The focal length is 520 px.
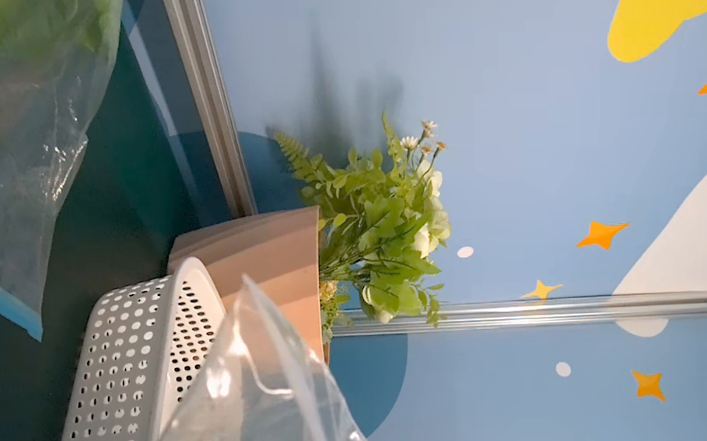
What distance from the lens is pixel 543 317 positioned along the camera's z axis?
96.0 centimetres

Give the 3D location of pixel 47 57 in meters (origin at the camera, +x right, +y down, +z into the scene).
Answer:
(-0.150, -0.072, 0.262)

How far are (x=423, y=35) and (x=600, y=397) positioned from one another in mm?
630

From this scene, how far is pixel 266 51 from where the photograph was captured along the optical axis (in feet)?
1.927

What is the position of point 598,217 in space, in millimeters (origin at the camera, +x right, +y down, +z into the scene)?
(347, 8, 825)

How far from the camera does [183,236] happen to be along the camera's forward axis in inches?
22.76

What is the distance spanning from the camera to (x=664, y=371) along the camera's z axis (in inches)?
35.83

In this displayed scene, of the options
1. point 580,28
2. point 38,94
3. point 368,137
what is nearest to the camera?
point 38,94

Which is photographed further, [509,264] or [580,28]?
[509,264]

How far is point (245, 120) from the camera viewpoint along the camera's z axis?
25.50 inches

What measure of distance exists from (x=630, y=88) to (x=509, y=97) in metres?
0.130

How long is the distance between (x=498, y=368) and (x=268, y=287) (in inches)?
20.95

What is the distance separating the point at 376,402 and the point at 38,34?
2.411ft

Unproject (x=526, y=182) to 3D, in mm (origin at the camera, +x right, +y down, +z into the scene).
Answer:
(225, -36, 763)

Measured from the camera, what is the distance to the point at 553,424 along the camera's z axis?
2.792 ft

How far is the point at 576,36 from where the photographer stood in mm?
613

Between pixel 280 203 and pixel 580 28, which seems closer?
pixel 580 28

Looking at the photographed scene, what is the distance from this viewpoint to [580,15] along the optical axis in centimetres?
59.7

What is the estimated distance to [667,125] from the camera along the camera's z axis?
0.708m

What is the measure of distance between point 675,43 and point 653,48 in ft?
0.061

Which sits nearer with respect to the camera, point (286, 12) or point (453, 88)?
point (286, 12)

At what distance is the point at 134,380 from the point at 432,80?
448mm

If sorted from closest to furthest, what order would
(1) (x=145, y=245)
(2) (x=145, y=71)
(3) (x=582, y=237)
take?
(1) (x=145, y=245) < (2) (x=145, y=71) < (3) (x=582, y=237)
